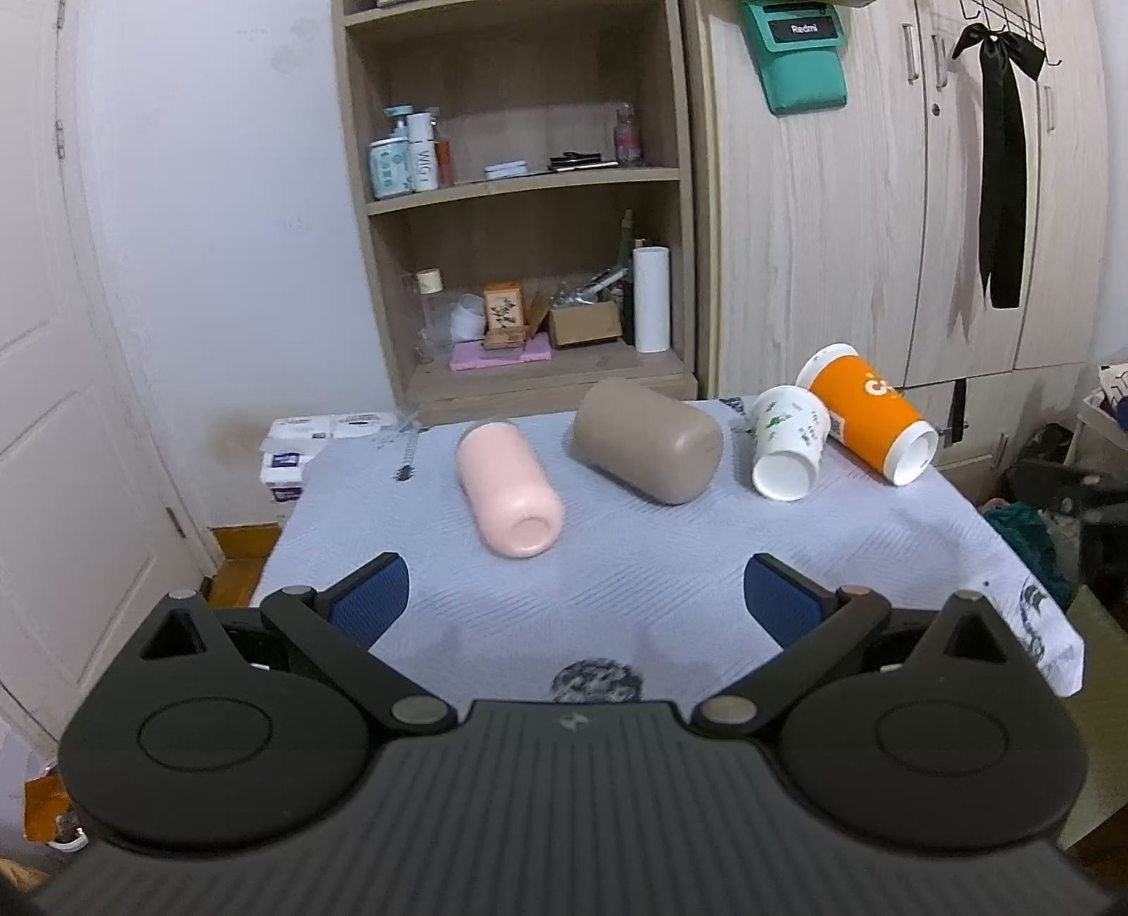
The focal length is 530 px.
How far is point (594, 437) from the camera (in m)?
0.420
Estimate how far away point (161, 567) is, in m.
1.097
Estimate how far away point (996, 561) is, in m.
0.299
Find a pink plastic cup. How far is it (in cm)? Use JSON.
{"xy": [510, 490], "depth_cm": 35.1}
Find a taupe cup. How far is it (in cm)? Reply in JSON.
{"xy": [649, 441], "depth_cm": 38.6}
